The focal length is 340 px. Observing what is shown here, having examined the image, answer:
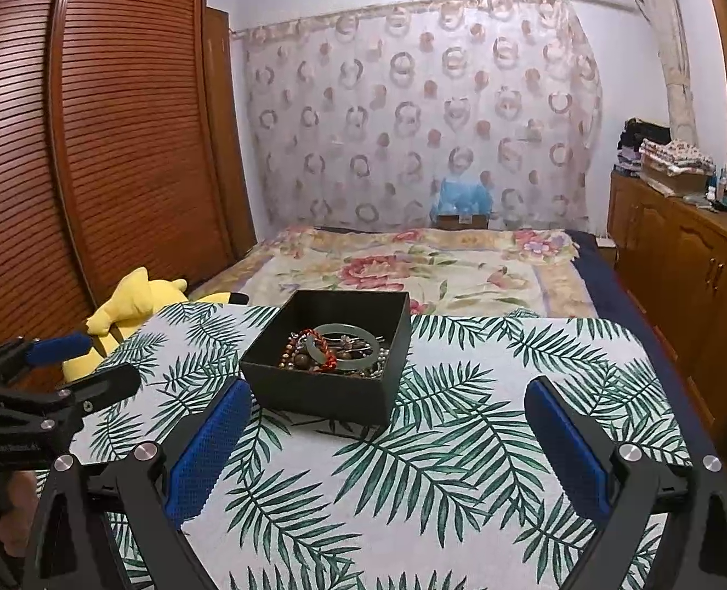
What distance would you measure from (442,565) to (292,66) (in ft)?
7.944

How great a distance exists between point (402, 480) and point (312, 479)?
0.067 meters

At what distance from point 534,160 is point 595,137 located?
44.4cm

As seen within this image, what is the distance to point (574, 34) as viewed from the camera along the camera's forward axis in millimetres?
1245

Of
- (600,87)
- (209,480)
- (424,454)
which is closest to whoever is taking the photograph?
(209,480)

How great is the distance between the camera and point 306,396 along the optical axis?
269mm

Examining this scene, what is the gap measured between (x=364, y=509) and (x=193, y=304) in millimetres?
439

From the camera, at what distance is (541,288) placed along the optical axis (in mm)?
949

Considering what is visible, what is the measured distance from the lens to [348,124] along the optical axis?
1941 mm

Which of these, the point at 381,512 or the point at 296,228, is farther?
the point at 296,228

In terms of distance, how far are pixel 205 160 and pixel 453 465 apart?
4.670 ft

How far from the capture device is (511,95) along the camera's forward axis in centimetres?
159.2

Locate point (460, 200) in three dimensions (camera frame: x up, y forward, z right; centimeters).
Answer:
(57.5, 193.0, 58.4)

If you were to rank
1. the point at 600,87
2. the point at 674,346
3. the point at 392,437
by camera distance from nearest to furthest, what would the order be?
1. the point at 392,437
2. the point at 674,346
3. the point at 600,87

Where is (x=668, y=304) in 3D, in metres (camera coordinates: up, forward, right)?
(-0.056, 1.058, 1.367)

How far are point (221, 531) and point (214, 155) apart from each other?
143.4 centimetres

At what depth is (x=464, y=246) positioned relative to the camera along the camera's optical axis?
129.8cm

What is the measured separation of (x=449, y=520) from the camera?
18.3 cm

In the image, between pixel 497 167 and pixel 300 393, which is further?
pixel 497 167

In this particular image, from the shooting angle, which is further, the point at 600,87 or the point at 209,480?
the point at 600,87

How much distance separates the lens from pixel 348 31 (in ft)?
5.375

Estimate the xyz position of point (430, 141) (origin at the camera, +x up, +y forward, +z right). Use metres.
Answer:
(0.937, 1.884, 0.396)

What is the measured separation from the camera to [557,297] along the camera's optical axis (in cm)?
89.5
